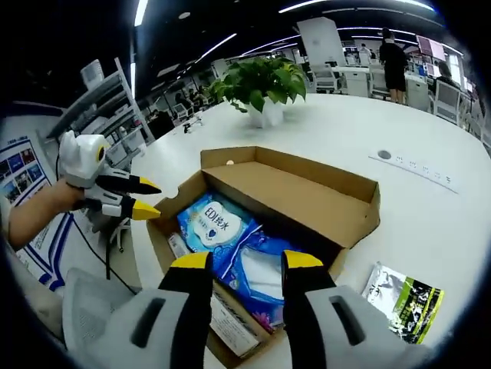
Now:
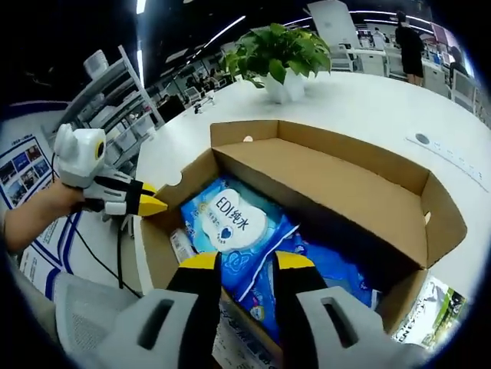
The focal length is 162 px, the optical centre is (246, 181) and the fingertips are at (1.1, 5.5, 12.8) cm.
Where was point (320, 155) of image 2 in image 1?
[286, 175]
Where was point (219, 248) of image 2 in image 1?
[207, 244]
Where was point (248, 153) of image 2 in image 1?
[230, 175]
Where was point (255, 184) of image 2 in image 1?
[233, 198]
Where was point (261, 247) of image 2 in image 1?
[237, 241]
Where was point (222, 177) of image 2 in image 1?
[209, 192]
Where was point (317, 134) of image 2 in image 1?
[286, 159]
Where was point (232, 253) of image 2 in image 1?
[217, 247]
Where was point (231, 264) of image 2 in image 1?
[216, 254]
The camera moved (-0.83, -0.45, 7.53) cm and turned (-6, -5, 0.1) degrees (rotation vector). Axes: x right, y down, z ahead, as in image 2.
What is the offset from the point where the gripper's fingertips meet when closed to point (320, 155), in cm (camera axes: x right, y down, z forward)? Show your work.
In image 1: (286, 175)
Lens distortion: too large to triangulate
Depth by eye ≈ 23.3 cm
Right of the camera ≈ 11.6 cm
Down from the camera ≈ -4.1 cm
Offset = (right, down, depth) − fingertips = (11.6, -4.1, 23.3) − (1.1, 5.5, 12.8) = (10.5, -9.6, 10.5) cm
Between the fingers? no
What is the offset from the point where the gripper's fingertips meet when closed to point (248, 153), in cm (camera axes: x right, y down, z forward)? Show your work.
In image 1: (230, 175)
Lens distortion: small
Without the rotation = (230, 175) rotated by (6, 5, -0.1) degrees = (244, 158)
Parallax in y = 158 − 153 = 5 px, too small to triangulate
Depth by eye ≈ 21.8 cm
Right of the camera ≈ 0.4 cm
Down from the camera ≈ -3.9 cm
Offset = (right, down, depth) − fingertips = (0.4, -3.9, 21.8) − (1.1, 5.5, 12.8) = (-0.7, -9.4, 9.0) cm
Between the fingers? no
